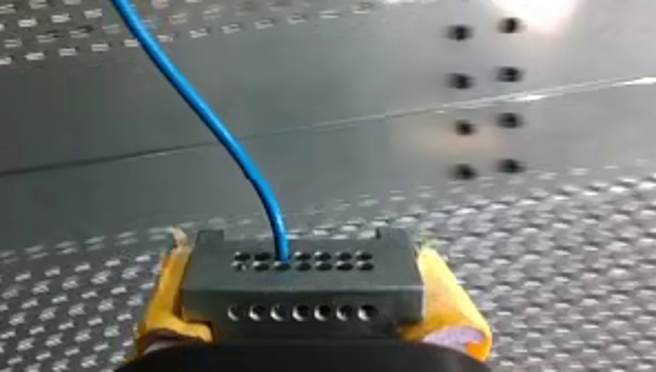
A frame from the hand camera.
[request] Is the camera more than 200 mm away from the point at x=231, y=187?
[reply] yes
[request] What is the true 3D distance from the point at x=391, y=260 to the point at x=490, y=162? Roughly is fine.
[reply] ~340 mm
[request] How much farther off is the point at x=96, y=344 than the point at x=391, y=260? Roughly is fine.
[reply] ~338 mm
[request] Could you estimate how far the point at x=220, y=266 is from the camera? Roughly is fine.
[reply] ~114 mm
